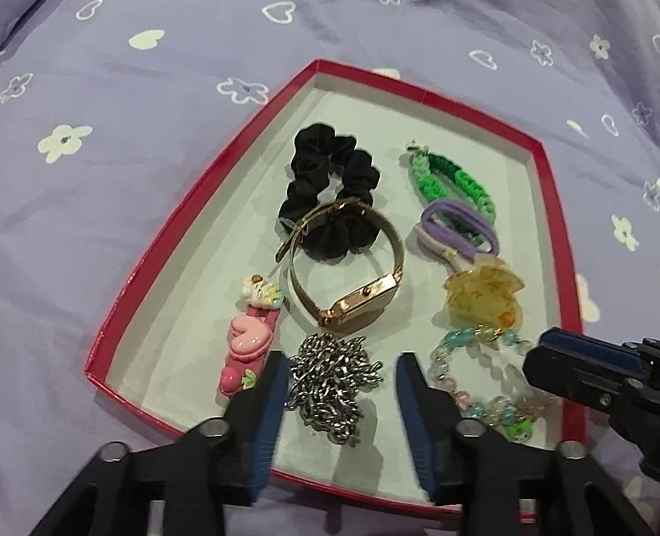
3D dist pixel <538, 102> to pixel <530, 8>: 7.7 inches.
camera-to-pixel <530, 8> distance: 13.6 inches.
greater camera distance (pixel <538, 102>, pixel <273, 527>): Pixel <538, 102>.
